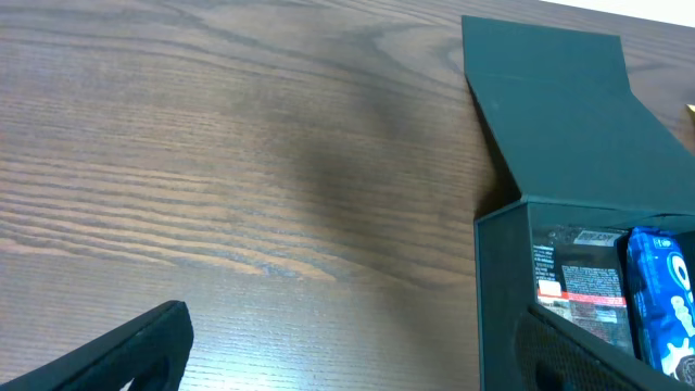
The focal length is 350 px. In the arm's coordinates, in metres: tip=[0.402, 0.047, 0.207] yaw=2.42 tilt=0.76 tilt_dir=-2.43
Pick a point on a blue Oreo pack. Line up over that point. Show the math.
Blue Oreo pack: pixel (657, 270)
Spot straight below the gripper: (314, 309)
Error right in the image ≈ 0.293 m
Error up in the image ≈ 0.034 m
Image right, in the arm's axes = (cos(yaw), sin(yaw)) = (cos(2.42), sin(2.42)) = (-0.751, 0.661)
Image up, in the arm's axes = (-sin(yaw), cos(yaw)) = (-0.661, -0.751)
Move = error right · image right + error up · image up = 0.293 · (-0.751, 0.661) + 0.034 · (-0.661, -0.751) = (-0.243, 0.168) m
Goal = tip + move = (0.402, 0.047) + (-0.243, 0.168) = (0.159, 0.215) m
Distance to move = √((-0.243)² + 0.168²) = 0.295 m
Already lined up (within 0.02 m)? 0.295 ≥ 0.02, so no
